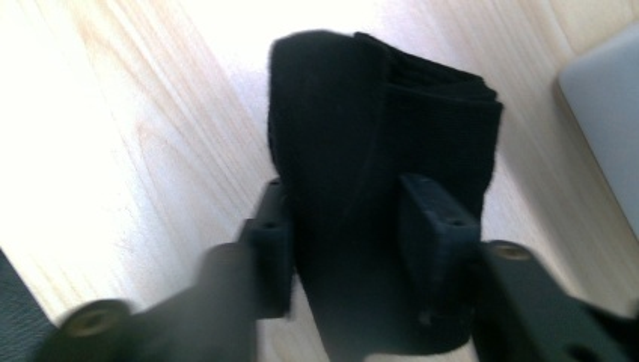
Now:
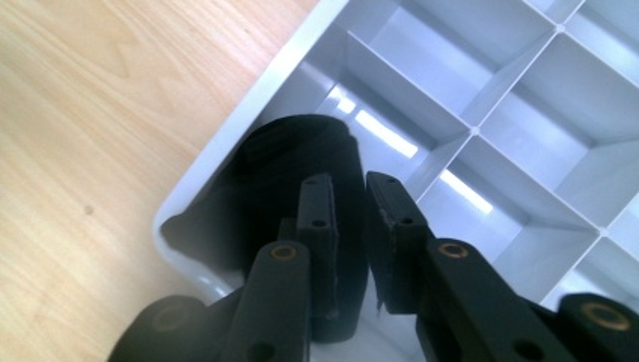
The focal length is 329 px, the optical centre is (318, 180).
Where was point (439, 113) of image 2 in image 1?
out of view
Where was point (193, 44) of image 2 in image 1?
out of view
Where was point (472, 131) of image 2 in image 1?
out of view
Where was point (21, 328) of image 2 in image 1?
[105, 139]
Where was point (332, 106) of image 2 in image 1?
out of view
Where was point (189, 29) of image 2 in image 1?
out of view
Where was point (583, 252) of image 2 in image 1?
out of view
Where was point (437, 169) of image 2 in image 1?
out of view
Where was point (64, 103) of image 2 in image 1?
out of view
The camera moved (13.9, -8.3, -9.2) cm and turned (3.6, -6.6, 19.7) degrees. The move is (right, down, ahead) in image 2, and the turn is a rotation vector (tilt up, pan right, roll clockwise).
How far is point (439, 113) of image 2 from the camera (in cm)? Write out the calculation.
In image 1: out of view, so can't triangulate
Estimated depth ≈ 15.8 cm
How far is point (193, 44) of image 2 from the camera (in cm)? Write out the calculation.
In image 1: out of view, so can't triangulate
Estimated depth ≈ 21.2 cm
